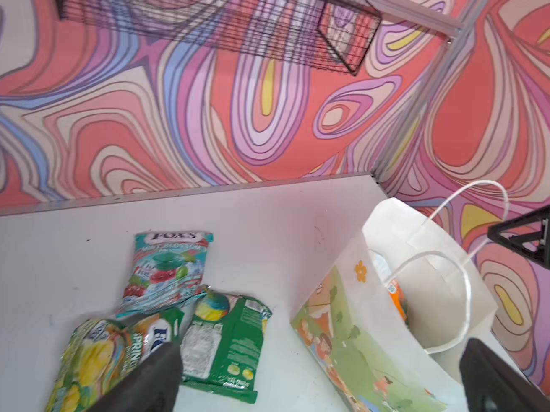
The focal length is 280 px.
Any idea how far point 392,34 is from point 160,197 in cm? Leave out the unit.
64.3
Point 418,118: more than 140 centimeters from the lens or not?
No
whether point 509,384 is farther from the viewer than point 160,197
No
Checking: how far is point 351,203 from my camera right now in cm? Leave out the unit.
80.0
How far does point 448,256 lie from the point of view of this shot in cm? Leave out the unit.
37.7
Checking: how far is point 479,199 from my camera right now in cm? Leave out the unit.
65.6
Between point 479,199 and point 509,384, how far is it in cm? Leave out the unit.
75.6
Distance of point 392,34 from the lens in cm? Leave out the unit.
62.3
